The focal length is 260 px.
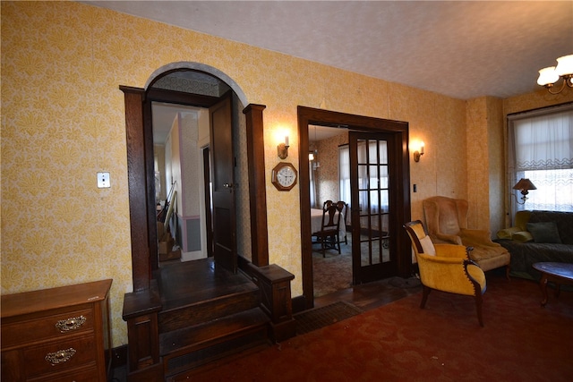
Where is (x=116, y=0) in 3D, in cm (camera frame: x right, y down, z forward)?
(-135, -152, 204)

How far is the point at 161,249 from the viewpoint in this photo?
514cm

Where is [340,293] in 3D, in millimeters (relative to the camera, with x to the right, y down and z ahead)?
(729, 1386, 3445)

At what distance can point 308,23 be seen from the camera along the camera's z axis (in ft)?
7.73

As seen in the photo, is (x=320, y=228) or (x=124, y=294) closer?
(x=124, y=294)

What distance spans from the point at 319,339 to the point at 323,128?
5.76m

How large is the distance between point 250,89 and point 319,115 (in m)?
0.90

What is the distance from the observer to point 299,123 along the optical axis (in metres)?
3.01

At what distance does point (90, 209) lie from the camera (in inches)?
81.6

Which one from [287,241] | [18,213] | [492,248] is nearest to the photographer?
[18,213]

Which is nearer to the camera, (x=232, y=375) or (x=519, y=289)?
(x=232, y=375)

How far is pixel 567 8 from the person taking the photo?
7.29 ft

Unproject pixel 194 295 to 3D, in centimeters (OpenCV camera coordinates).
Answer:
(-89, 102, 249)

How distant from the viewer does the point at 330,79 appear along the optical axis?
3.25 meters

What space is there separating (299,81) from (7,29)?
248 cm

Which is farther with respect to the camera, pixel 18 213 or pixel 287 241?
pixel 287 241

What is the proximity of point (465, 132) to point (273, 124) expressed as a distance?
12.9ft

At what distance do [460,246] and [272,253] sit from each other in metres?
2.32

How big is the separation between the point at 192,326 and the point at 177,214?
372 cm

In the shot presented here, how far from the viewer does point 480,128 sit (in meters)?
4.56

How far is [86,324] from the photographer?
1720 millimetres

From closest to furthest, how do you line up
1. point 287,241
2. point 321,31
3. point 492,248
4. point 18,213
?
point 18,213
point 321,31
point 287,241
point 492,248

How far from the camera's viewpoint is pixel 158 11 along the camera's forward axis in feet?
7.14
